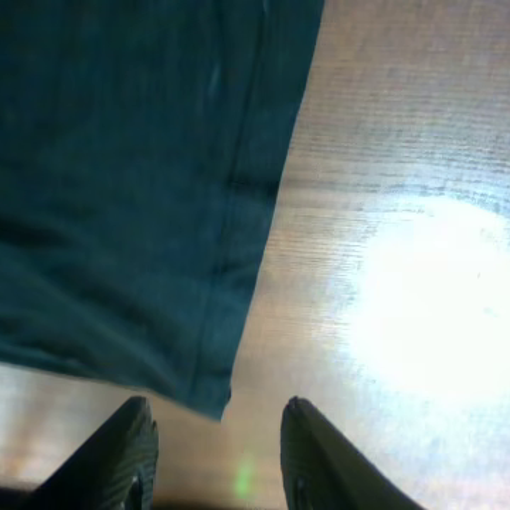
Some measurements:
viewer distance to the black fabric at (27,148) (m) = 0.227
EE-frame vertical error the black fabric (m; count down as positive) = -0.024
the black fabric left-right relation to gripper = left
